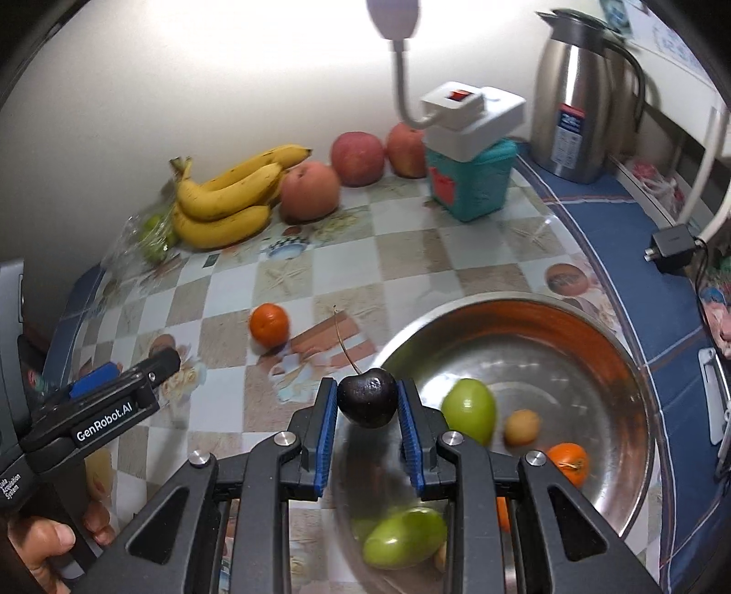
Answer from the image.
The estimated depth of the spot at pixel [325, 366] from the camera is 22.4 cm.
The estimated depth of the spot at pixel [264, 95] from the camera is 29.7 cm.
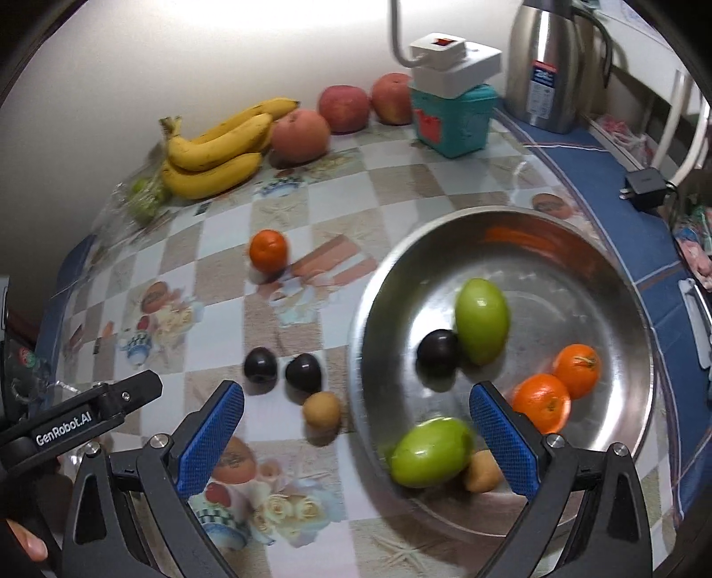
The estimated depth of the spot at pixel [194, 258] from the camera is 26.4 cm.
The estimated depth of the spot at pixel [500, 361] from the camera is 16.7 cm.
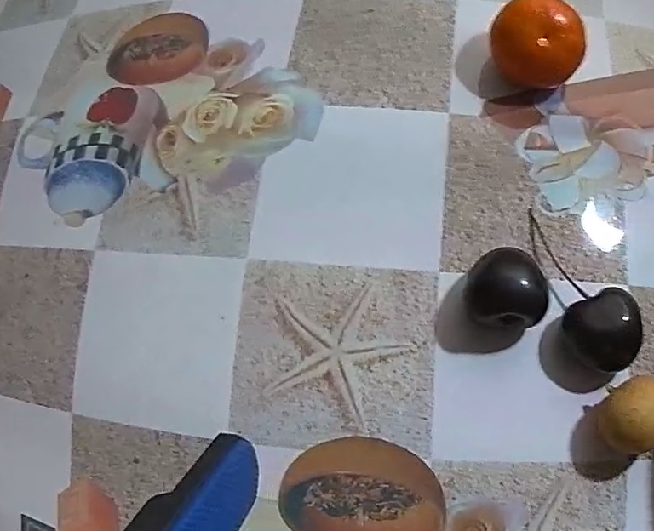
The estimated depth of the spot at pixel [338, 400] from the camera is 16.5 cm.
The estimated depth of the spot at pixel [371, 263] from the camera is 17.6 cm.
